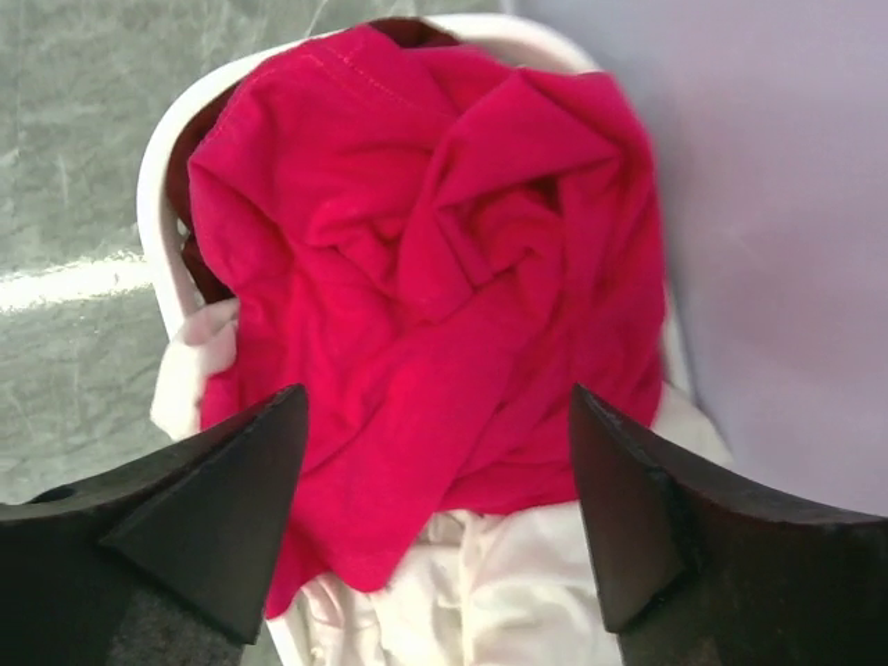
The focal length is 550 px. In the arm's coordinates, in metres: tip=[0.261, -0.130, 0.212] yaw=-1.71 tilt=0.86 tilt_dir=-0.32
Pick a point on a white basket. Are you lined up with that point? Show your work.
White basket: pixel (516, 40)
Going straight down, the gripper lands at: (396, 362)
Gap right in the image: about 0.058 m
Gap up in the image: about 0.157 m
Image right, in the arm's axes = (cos(yaw), sin(yaw)) = (cos(-1.71), sin(-1.71)) = (-0.139, -0.990)
Image up, in the arm's axes = (-sin(yaw), cos(yaw)) = (0.990, -0.139)
Move = gap right * image right + gap up * image up = 0.058 * (-0.139, -0.990) + 0.157 * (0.990, -0.139) = (0.147, -0.079) m
New position = tip + move = (0.261, -0.130) + (0.147, -0.079) = (0.408, -0.209) m
Length of the move = sqrt(0.147^2 + (-0.079)^2) = 0.167 m
Lined up (within 0.02 m)? 0.167 >= 0.02, so no
